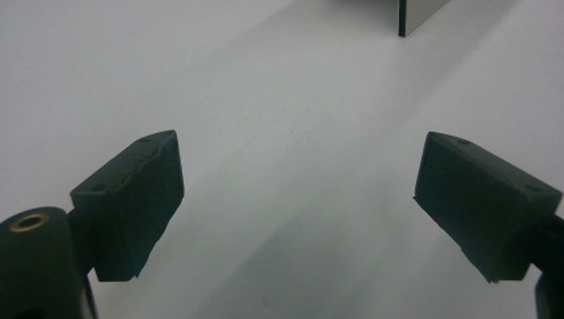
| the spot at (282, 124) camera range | 17 centimetres. |
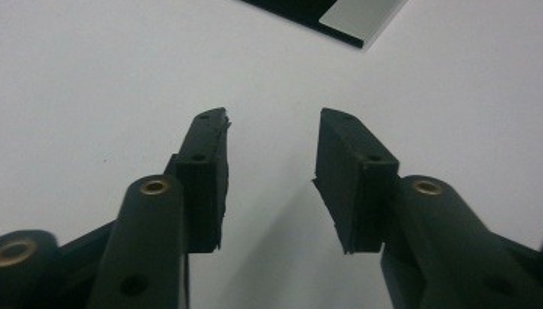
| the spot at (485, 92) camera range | 16 centimetres. |
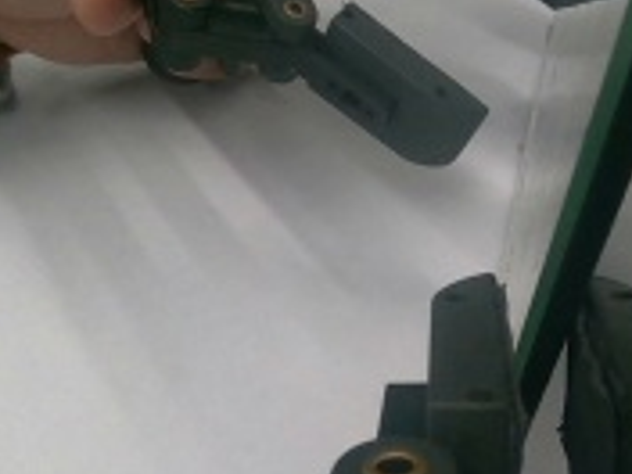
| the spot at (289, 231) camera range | 24 centimetres. |
